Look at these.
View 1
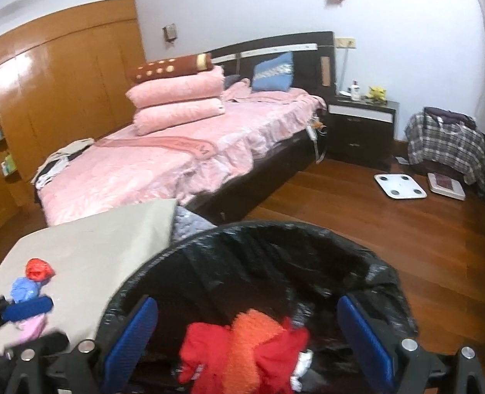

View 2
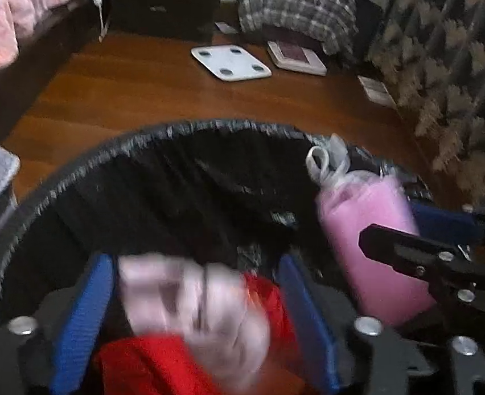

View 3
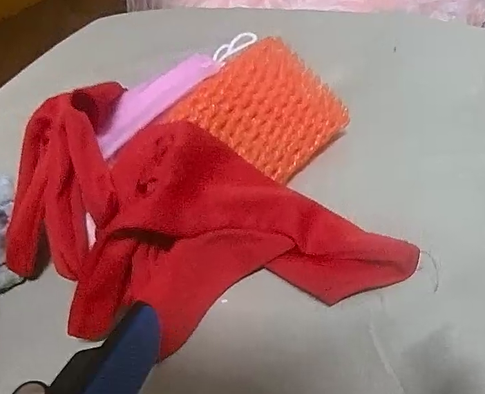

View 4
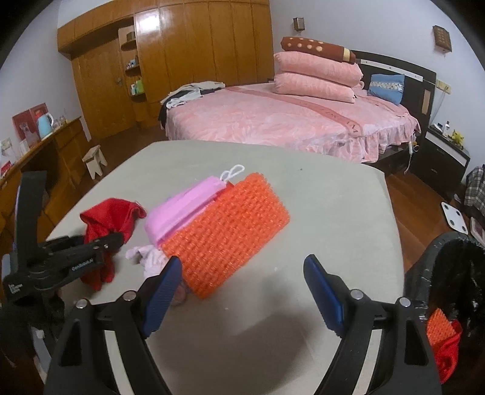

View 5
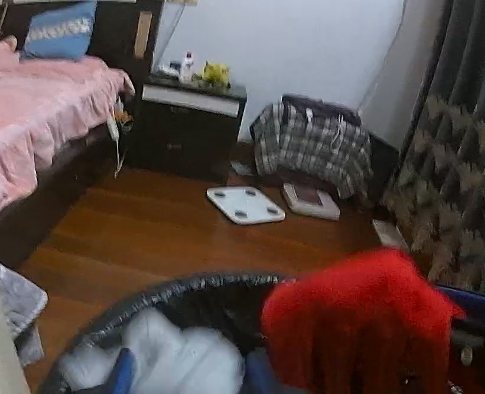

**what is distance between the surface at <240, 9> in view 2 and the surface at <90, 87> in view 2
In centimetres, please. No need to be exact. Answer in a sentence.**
I'd say 87 centimetres.

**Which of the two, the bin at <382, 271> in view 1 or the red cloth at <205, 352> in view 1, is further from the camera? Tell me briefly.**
The red cloth, I'd say.

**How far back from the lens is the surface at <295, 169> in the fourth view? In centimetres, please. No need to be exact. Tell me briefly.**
Roughly 30 centimetres from the viewpoint.

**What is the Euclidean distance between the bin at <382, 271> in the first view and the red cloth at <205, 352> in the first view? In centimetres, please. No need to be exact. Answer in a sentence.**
They're about 25 centimetres apart.

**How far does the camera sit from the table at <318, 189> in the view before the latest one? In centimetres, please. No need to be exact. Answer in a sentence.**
The depth is 26 centimetres.

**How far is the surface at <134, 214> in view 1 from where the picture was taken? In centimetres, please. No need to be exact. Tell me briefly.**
Close to 47 centimetres.

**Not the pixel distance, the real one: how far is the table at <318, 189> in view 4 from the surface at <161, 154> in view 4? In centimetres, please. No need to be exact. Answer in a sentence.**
It's about 35 centimetres.

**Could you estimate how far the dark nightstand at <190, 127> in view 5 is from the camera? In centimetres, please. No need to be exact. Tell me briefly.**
Around 168 centimetres.

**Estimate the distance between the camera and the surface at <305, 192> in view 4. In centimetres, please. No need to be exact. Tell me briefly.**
26 centimetres, roughly.

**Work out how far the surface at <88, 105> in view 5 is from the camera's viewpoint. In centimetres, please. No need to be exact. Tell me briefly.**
Roughly 132 centimetres.

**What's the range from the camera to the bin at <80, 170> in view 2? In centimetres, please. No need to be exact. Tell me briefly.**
21 centimetres.

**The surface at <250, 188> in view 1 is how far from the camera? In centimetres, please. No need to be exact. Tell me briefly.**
Around 121 centimetres.

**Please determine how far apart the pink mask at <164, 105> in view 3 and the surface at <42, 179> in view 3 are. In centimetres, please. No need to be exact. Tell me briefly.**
Approximately 7 centimetres.

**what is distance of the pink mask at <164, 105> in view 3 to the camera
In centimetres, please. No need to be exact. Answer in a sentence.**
The pink mask at <164, 105> in view 3 sits about 21 centimetres away.

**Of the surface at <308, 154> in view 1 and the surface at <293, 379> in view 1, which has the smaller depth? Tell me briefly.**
The surface at <293, 379> in view 1.

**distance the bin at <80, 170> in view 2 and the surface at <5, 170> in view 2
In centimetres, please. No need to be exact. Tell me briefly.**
Approximately 24 centimetres.

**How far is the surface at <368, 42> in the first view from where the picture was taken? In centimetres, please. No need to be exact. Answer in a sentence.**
That's 136 centimetres.

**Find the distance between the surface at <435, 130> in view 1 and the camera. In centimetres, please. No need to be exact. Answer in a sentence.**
It's 113 centimetres away.

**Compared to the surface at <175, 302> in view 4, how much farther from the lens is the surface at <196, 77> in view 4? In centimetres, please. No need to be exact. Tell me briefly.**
Around 224 centimetres deeper.

